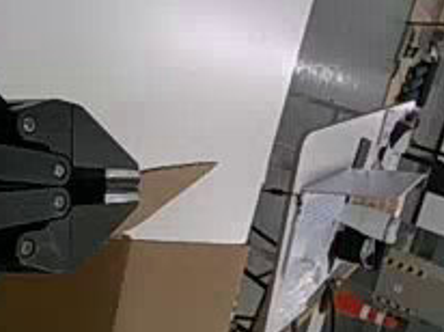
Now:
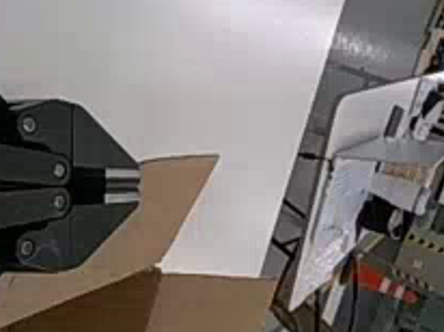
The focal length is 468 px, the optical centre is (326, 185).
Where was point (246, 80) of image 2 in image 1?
[203, 132]
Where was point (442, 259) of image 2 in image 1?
[422, 283]
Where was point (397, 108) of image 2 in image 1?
[364, 141]
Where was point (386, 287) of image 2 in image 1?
[366, 314]
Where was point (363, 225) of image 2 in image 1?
[336, 255]
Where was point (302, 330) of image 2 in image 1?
out of view
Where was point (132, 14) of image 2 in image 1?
[85, 82]
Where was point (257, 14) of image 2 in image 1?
[211, 70]
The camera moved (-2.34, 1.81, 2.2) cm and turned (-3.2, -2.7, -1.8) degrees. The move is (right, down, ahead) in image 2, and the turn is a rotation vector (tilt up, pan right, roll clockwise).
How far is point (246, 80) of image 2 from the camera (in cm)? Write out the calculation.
Match in image 1: (203, 132)
Lens distortion: small
Corrected for the turn = (203, 132) rotated by (3.2, 2.7, 1.8) degrees = (228, 103)
Parallax in y = 103 − 80 = 23 px
Pixels from centre = 103 − 185 = -82 px
Depth = (focal length × move down − pixels from centre × move ahead) / parallax = (468 × 1.81 − (-82) × 2.2) / 23 = (847.08 − (-180.4)) / 23 = 1027.48 / 23 = 44.7 cm
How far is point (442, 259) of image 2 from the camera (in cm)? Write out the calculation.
Match in image 1: (422, 283)
Lens distortion: small
Corrected for the turn = (422, 283) rotated by (3.2, 2.7, 1.8) degrees = (441, 260)
Parallax in x = 441 − 442 = -1 px, too small to triangulate
Depth ≈ 831.1 cm
